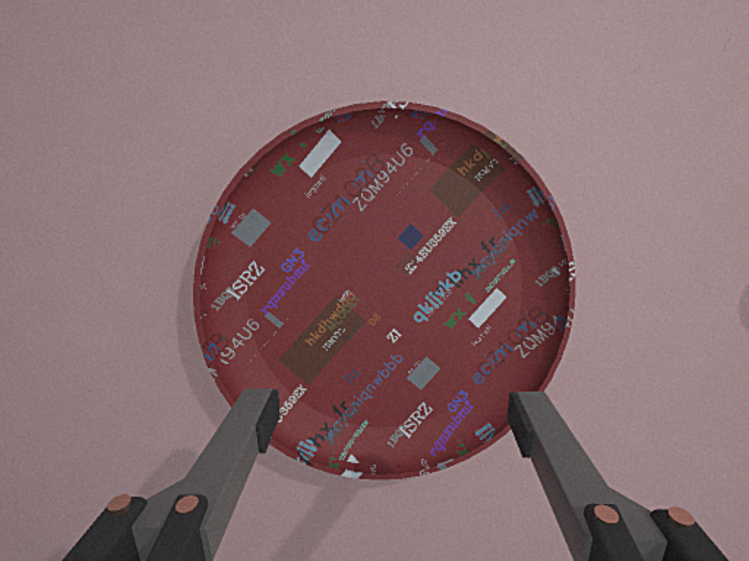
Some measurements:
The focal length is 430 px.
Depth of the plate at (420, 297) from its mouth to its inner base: 14 millimeters
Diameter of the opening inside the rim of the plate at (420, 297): 162 millimeters
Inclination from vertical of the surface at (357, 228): 90 degrees
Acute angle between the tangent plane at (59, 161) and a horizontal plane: 0 degrees
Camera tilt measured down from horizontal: 80 degrees
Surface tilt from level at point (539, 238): 30 degrees
